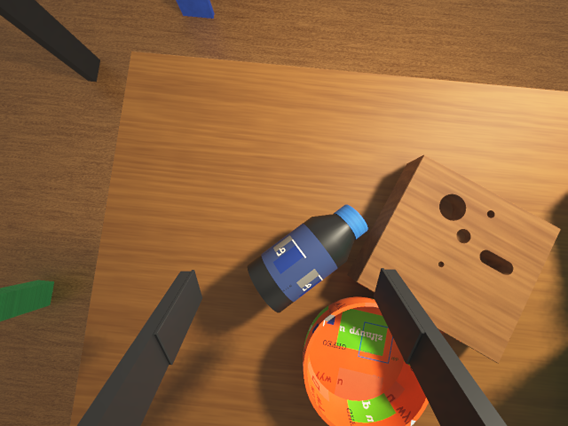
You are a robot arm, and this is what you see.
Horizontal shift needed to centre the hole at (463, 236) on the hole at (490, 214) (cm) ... 3.3
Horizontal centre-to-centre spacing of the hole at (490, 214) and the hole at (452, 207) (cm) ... 3.5
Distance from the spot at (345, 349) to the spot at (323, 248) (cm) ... 11.3
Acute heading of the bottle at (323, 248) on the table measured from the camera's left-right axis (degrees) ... 37
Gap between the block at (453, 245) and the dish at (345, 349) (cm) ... 0.3
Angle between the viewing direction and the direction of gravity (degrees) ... 4
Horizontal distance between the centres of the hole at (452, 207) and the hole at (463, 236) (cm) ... 2.7
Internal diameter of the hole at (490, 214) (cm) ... 0.7
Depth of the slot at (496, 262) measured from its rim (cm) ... 2.2
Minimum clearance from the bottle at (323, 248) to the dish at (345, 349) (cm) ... 2.6
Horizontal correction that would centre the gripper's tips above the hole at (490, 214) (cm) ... 19.0
